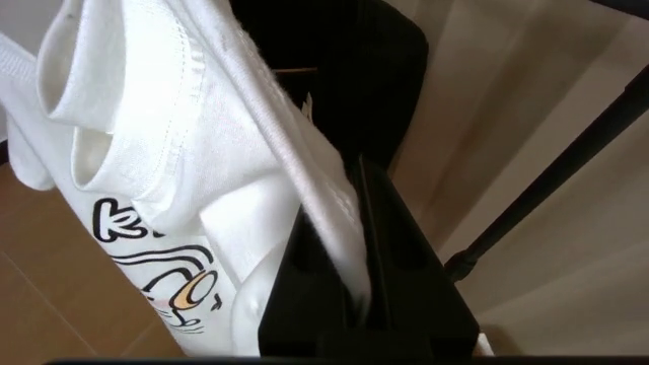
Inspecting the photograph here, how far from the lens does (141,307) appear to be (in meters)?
1.099

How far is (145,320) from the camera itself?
108.5 centimetres

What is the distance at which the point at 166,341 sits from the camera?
41.27 inches
